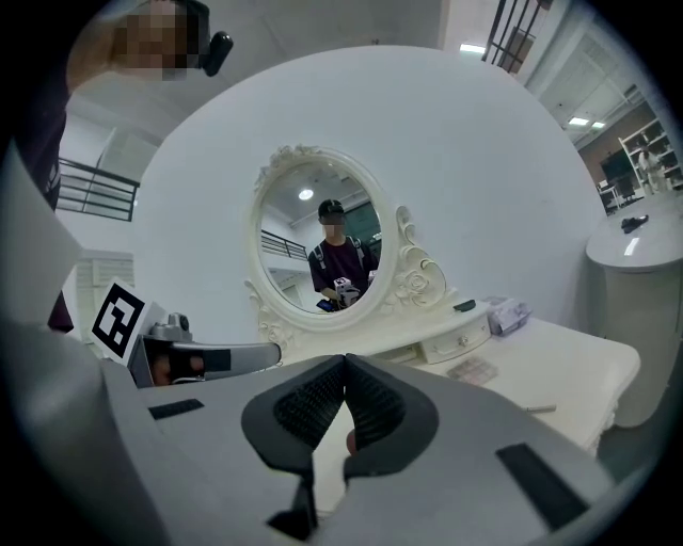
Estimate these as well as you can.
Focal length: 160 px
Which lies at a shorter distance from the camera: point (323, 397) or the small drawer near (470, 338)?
Point (323, 397)
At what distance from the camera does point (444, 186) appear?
Approximately 44.2 centimeters
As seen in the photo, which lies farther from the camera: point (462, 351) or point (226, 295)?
Point (226, 295)
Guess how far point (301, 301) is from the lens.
Approximately 56.4 centimeters
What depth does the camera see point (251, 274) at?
Approximately 55.1 centimeters
